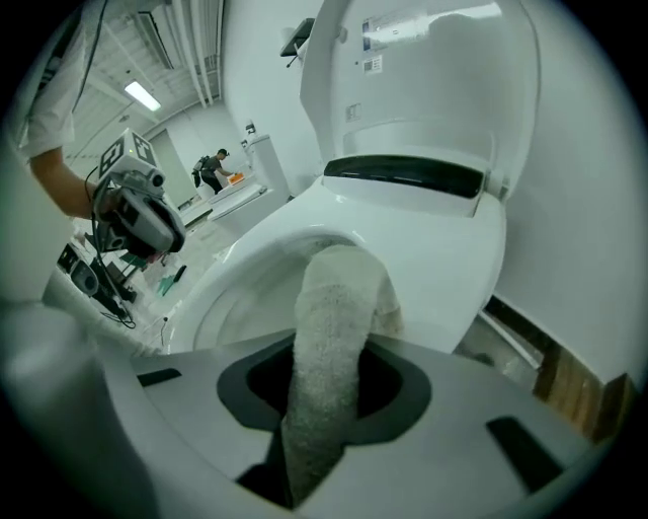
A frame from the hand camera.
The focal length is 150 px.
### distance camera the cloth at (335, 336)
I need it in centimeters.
The depth is 6.8 centimeters.

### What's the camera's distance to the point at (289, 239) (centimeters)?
It's roughly 29.6 centimeters from the lens.

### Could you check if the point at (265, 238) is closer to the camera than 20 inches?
Yes.

